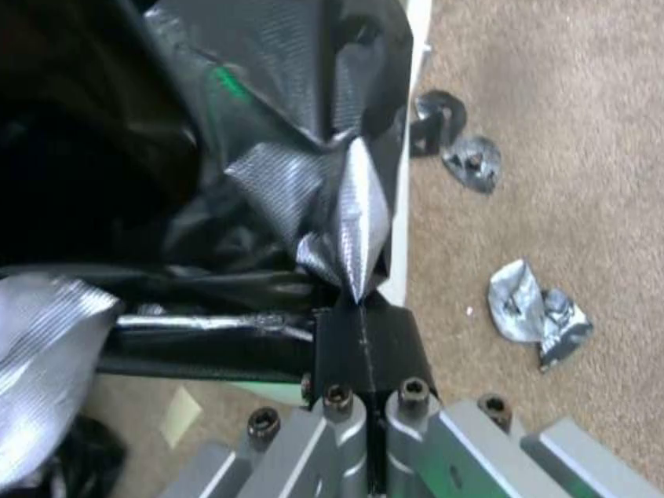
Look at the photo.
Q1. What depth does the camera see the point at (x=516, y=87) at? Round it. Say it as you would aloud.
A1. Forty-four centimetres.

Q2. What depth does the camera see the point at (x=577, y=131) at? Round it. Say it as you would aloud.
A2. Forty centimetres.

Q3. What depth does the camera see the point at (x=205, y=415) at? Round it. Say it as you would aloud.
A3. Thirty-nine centimetres.

Q4. What depth does the camera see the point at (x=596, y=26) at? Round it. Say it as you would aloud.
A4. Forty-four centimetres.

